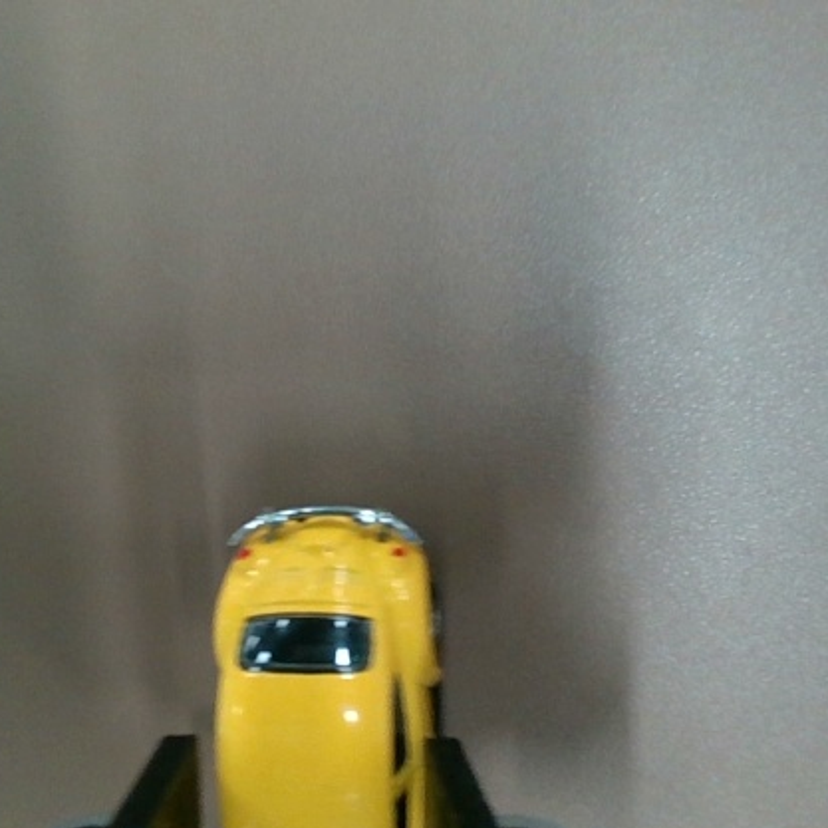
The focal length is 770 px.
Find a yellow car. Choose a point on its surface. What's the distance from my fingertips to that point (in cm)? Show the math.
Where the fingertips would meet: at (309, 776), depth ≈ 16.4 cm
Yellow car: at (326, 660), depth ≈ 13.8 cm
Forward = object depth − fingertip depth = 13.8 − 16.4 = -2.6 cm
Right of the fingertips ≈ 0.5 cm
Down from the fingertips ≈ -3.1 cm
Total distance = √(forward² + right² + down²) = √((-2.6)² + 0.5² + (-3.1)²) = 4.1 cm
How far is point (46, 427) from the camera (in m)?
0.183
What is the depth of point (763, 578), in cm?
15.5
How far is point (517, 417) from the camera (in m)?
0.161
